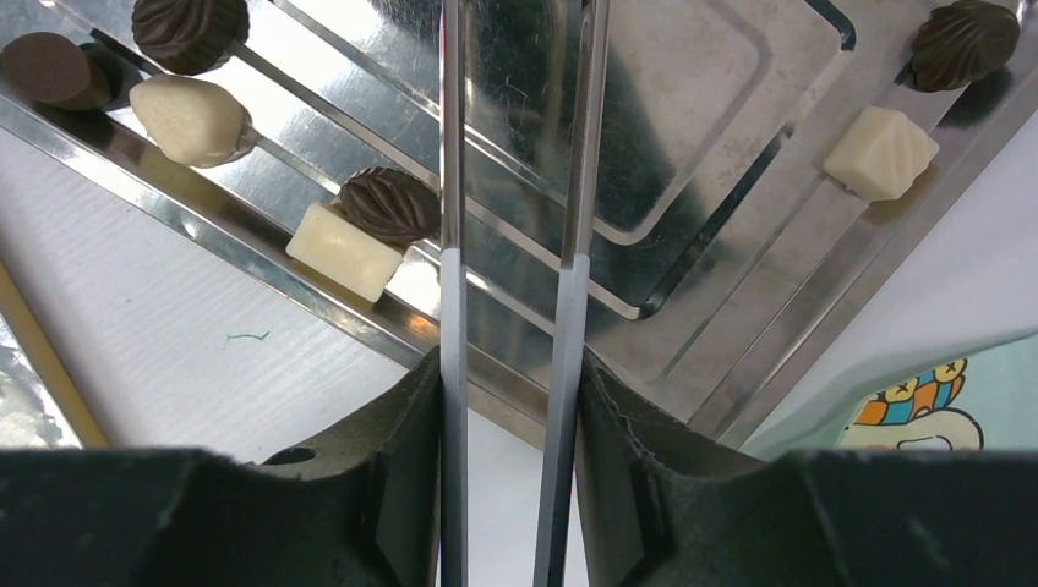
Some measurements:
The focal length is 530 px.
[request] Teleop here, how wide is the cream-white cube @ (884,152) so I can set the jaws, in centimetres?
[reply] ~2.8 centimetres.
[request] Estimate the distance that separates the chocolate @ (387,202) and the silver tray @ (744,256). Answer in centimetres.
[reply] ~13.8 centimetres.
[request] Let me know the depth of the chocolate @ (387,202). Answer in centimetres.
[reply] ~18.2 centimetres.
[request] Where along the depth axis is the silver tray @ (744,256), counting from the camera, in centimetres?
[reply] ~20.7 centimetres.
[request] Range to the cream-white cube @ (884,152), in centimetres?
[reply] ~18.4 centimetres.
